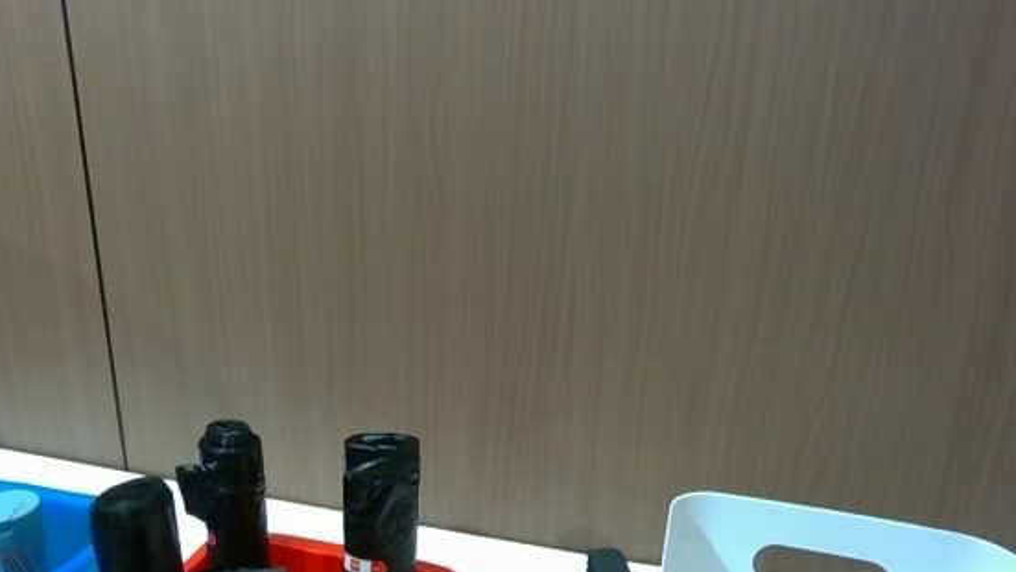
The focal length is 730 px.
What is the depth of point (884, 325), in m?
0.49
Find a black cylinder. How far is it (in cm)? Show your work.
Position in the image: (378, 458)
Opposite edges: (345, 565), (413, 565)
Size in pixels = 413 - 345 = 68 px
Physical size ≈ 4.1 cm
Depth = focal length * physical size / size in pixels = 730 * 4.1 / 68 = 44.0 cm
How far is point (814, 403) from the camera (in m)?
0.52
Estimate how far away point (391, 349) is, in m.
0.61
